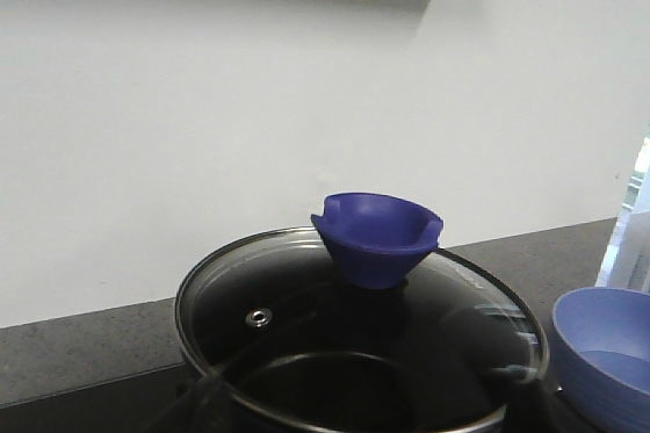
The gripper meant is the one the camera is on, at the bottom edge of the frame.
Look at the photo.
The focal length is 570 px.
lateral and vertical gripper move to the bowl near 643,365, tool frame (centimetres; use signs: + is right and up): 23, -18
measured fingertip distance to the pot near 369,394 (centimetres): 10
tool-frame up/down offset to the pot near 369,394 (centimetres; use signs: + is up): -5
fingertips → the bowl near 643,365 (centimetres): 43
